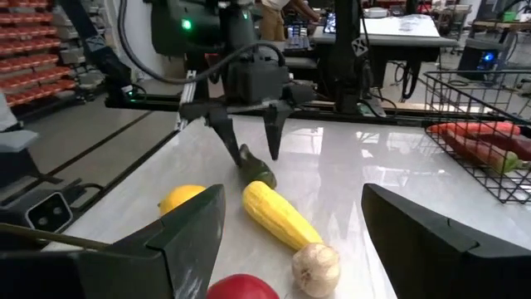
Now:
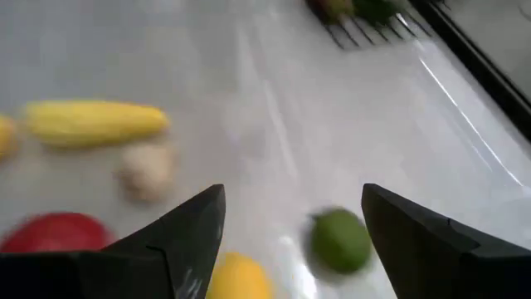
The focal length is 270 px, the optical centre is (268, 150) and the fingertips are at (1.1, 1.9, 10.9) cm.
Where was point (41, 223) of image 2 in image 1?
[237, 281]
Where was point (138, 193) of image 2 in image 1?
[311, 289]
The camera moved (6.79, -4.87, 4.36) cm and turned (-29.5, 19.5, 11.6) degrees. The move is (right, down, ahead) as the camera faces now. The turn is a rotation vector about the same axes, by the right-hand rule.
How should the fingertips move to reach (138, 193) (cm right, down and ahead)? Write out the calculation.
Same point in image 1: (311, 289)
Lens distortion: small
With the camera's turn undone = (311, 289) rotated by (29.5, -19.5, -11.6) degrees = (228, 138)
Shift in x = 228 - 138 = 90 px
Pixels from centre = 228 - 268 = -40 px
Depth = (focal length * move right - pixels from centre * move ahead) / shift = (270 * 6.79 - (-40) * 4.36) / 90 = (1833.3 - (-174.4)) / 90 = 2007.7 / 90 = 22.3 cm
Right of the camera = (x - centre x) * depth / focal length = (138 - 268) * 22.3 / 270 = -10.7 cm
Down from the camera = (y - centre y) * depth / focal length = (193 - 150) * 22.3 / 270 = 3.6 cm
From the fingertips = (right, down, depth) - fingertips = (-10.7, 3.6, 22.3) - (1.1, 1.9, 10.9) = (-11.8, 1.7, 11.4) cm
Between the fingers? no
